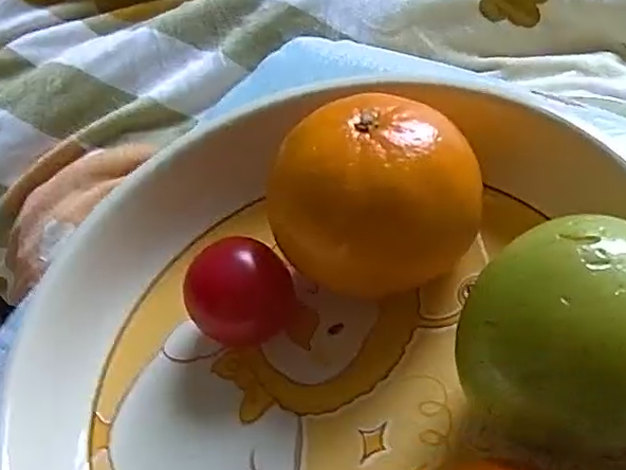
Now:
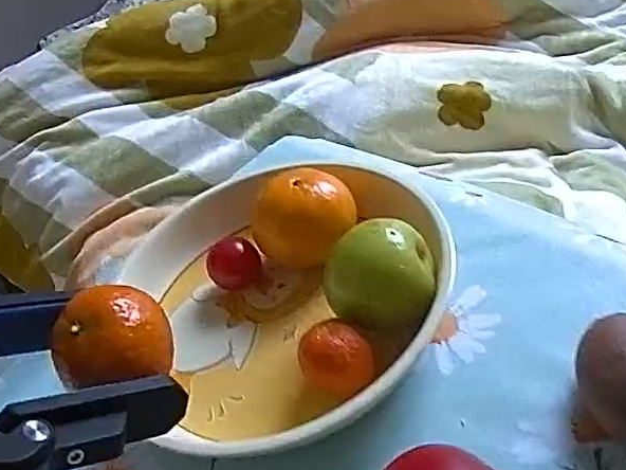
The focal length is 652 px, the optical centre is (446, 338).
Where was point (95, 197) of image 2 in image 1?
[33, 143]
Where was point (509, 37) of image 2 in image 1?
out of view
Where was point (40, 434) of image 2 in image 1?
moved
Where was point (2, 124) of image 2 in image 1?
out of view
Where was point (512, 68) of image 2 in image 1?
out of view
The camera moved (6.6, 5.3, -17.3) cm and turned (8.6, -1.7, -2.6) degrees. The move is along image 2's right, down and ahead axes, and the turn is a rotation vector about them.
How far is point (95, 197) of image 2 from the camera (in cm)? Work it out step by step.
Match in image 1: (33, 143)
Lens distortion: too large to triangulate
Depth: about 74.8 cm
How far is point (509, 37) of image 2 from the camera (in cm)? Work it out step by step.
Match in image 1: out of view, so can't triangulate
Depth: about 83.4 cm
